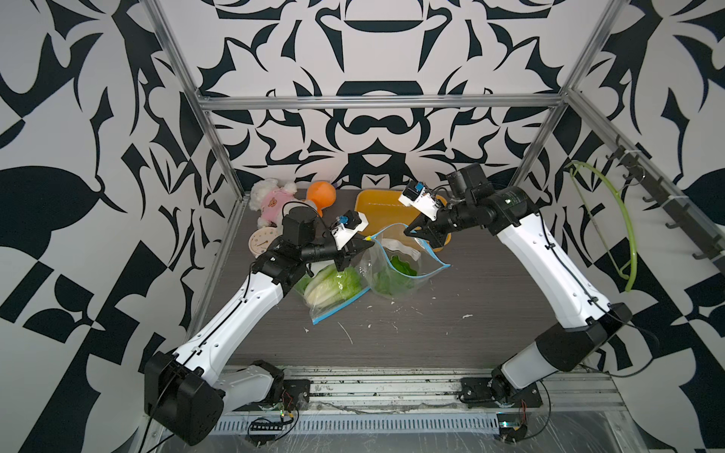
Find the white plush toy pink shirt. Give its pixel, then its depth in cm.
(269, 197), 108.6 cm
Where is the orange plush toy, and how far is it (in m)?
(322, 193), 1.122 m
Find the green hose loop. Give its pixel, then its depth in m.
(632, 265), 0.675 m
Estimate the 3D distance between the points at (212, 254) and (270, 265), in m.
0.66
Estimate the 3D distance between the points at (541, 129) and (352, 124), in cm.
68.9
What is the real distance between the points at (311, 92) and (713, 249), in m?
1.02
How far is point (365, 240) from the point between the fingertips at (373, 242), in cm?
3.4
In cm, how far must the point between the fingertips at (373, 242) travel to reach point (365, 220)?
10.7
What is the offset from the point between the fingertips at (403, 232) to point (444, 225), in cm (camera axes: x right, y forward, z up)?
7.4, -9.7, 2.0
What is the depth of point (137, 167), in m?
0.71
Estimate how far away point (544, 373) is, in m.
0.54
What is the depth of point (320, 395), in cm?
76.1
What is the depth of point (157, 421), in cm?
41.3
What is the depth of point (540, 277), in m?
0.46
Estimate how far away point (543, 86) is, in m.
0.94
